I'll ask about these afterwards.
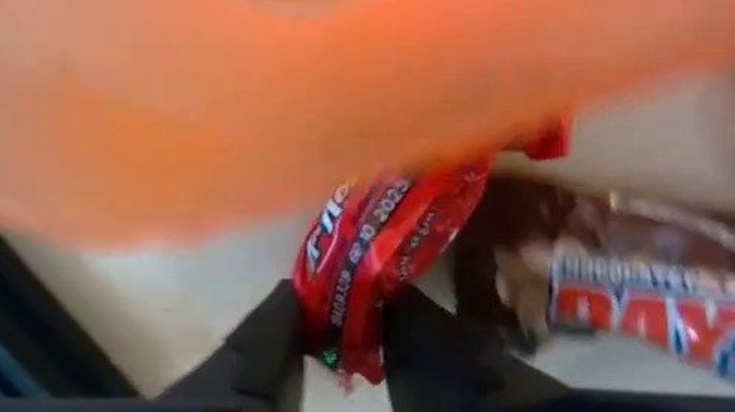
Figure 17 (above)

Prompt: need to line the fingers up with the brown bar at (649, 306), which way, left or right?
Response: right

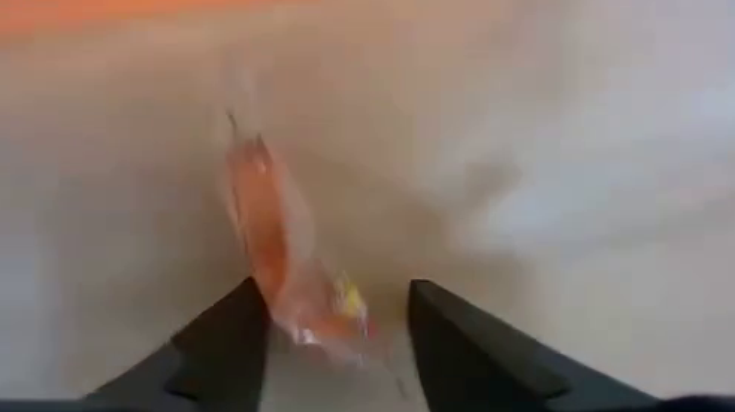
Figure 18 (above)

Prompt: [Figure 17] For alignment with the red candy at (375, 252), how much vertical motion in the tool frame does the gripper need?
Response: 2.3 cm up

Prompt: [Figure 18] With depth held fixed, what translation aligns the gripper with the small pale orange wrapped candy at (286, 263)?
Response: 1.3 cm to the left; 1.1 cm up

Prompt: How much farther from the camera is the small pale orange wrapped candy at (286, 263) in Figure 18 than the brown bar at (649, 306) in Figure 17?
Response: 2.4 cm

